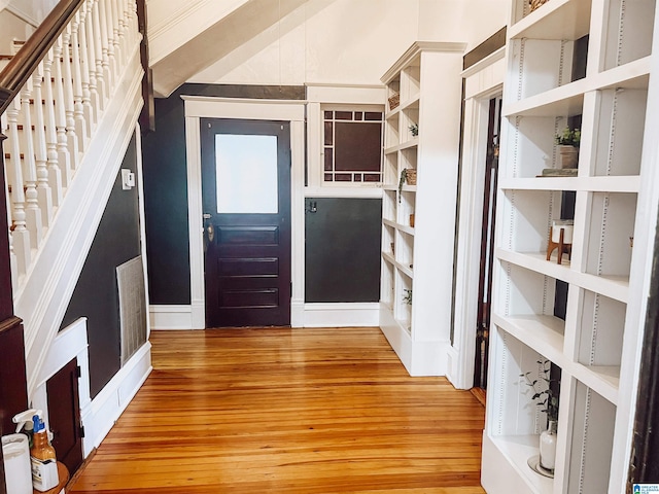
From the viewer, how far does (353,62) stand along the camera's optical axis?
434 cm

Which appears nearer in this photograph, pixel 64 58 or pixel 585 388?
pixel 585 388

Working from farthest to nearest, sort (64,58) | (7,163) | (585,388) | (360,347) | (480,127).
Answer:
(360,347)
(480,127)
(7,163)
(64,58)
(585,388)

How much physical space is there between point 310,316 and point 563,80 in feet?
10.8

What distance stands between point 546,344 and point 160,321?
3754 mm

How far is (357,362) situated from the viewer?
12.2 ft

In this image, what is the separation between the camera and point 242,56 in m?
4.23

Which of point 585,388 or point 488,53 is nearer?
point 585,388

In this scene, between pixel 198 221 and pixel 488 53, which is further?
pixel 198 221

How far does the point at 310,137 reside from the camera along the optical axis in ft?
14.4

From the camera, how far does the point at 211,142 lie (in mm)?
4305

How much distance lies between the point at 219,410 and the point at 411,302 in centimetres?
165

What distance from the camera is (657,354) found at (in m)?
1.04

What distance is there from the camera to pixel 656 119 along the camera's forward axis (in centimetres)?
104

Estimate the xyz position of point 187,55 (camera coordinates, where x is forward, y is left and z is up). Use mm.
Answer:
(3416, 1059, 1437)

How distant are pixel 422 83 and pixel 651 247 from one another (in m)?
2.40

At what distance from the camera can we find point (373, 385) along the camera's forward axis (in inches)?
129

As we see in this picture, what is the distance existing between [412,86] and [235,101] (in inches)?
66.4

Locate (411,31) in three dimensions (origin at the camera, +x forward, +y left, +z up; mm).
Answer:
(4340, -778, 2051)

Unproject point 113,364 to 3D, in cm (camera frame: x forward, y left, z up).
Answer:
(282, 133, -73)

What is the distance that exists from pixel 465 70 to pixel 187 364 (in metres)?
3.00

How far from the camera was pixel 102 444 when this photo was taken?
254 centimetres

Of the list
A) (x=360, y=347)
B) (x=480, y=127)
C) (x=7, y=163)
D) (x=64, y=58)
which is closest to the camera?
(x=64, y=58)
